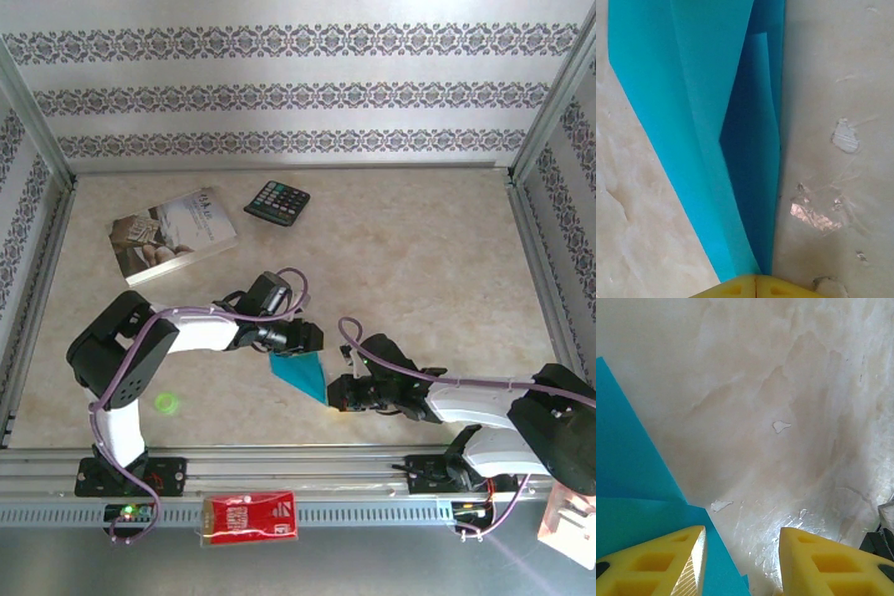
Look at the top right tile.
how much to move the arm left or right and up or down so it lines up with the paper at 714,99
Adjust 0.4 in to the left and 2.1 in up.
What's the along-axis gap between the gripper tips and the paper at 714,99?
The paper at 714,99 is 0.6 in ahead.
